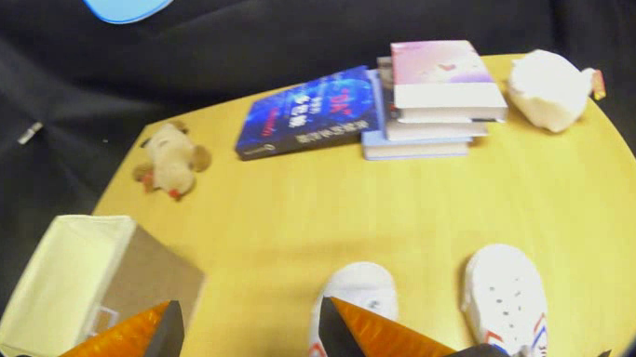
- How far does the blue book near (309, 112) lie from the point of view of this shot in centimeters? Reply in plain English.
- The blue book near (309, 112) has a depth from the camera of 51.3 cm.
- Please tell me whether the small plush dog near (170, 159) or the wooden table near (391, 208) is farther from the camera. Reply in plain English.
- For the small plush dog near (170, 159) versus the wooden table near (391, 208), the deeper object is the small plush dog.
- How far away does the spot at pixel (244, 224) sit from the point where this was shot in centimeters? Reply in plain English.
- The spot at pixel (244, 224) appears at a camera distance of 44.5 cm.
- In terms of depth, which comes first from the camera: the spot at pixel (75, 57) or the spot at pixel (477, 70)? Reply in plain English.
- Comparing the spot at pixel (75, 57) and the spot at pixel (477, 70), the smaller distance from the camera belongs to the spot at pixel (477, 70).
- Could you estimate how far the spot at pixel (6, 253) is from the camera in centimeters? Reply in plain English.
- In camera coordinates, the spot at pixel (6, 253) has a depth of 52.5 cm.
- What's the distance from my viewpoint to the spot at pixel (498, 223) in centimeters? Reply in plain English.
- From where the picture was taken, the spot at pixel (498, 223) is about 33.0 cm away.
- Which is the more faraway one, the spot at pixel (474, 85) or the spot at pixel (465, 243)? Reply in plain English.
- From the camera's viewpoint, the farther of the spot at pixel (474, 85) and the spot at pixel (465, 243) is the spot at pixel (474, 85).
